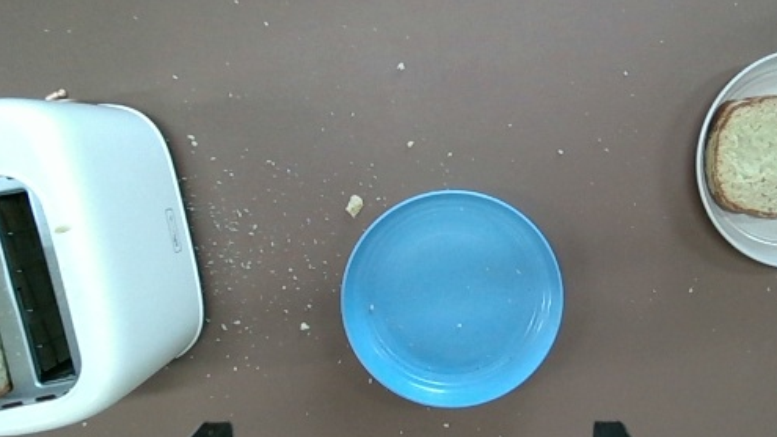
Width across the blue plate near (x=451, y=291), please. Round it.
20 centimeters
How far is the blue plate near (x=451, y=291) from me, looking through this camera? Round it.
56 centimeters
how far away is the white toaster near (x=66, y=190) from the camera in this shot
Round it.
39 centimeters
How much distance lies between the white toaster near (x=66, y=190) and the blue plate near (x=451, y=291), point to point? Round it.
31 centimeters
